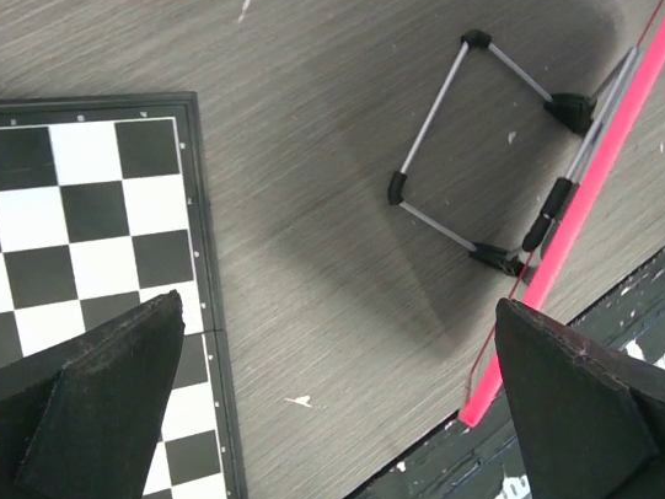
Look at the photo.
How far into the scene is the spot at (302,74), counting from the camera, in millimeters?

379 millimeters.

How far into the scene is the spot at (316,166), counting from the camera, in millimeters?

393 millimeters.

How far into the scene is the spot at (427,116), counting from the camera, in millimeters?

416 millimeters.

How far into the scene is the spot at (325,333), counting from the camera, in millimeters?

418 millimeters.

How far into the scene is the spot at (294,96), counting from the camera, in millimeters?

379 millimeters.

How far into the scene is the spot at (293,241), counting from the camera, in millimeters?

396 millimeters.

